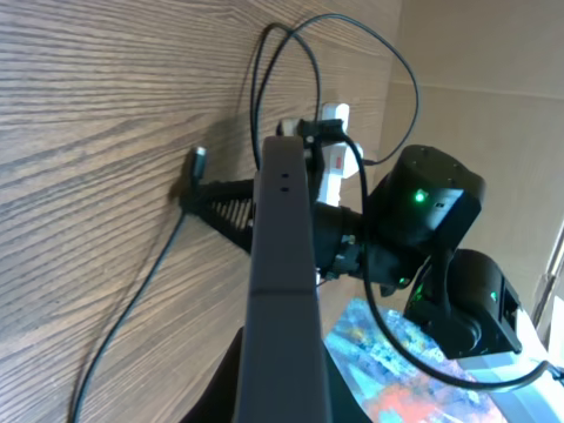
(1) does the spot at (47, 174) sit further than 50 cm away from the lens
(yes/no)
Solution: No.
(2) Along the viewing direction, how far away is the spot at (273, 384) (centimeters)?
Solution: About 6.3 cm from the camera.
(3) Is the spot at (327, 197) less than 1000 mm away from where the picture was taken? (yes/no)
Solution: Yes.
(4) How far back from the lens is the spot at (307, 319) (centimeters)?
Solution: 7.3 cm.
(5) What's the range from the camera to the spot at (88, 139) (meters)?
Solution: Around 0.245 m.
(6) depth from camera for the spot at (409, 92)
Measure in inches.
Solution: That's 35.5 in.
